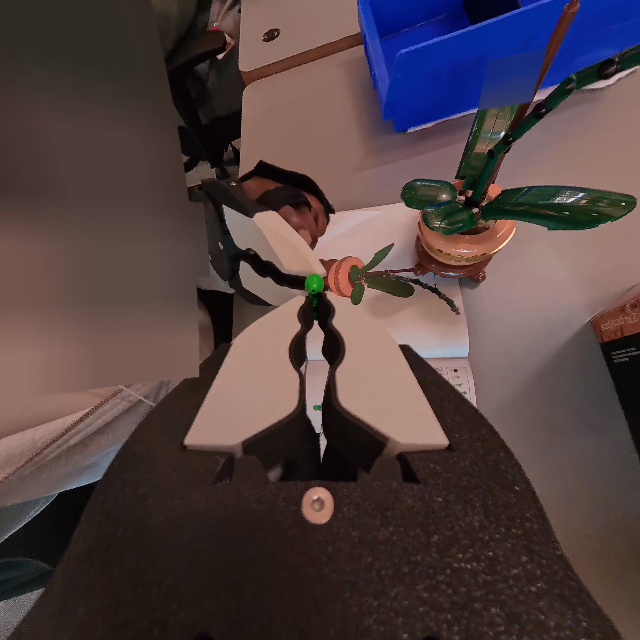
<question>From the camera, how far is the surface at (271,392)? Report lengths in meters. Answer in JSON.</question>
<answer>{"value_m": 0.076}</answer>
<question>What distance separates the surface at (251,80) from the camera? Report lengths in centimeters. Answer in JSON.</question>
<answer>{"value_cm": 48.3}</answer>
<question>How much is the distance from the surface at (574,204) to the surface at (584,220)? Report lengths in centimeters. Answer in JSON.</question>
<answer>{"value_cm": 1.3}</answer>
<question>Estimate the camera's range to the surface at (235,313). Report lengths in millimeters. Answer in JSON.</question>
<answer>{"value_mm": 354}</answer>
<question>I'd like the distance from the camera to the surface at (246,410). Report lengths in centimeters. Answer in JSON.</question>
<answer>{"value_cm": 7.1}</answer>
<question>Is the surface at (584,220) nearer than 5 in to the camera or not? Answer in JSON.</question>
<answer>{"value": false}</answer>
